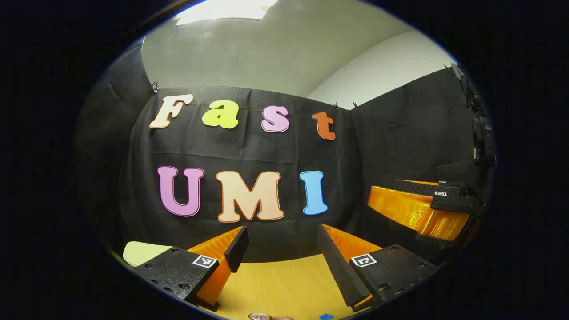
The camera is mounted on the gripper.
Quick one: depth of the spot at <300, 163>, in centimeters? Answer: 79.1 centimeters
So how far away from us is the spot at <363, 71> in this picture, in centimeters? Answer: 98.4 centimeters
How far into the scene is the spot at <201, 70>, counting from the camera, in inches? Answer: 50.7 inches
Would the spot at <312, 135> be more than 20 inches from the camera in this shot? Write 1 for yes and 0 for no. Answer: 1
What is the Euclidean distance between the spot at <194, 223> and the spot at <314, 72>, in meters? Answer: 2.210 meters
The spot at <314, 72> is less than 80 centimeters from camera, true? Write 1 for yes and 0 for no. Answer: 0
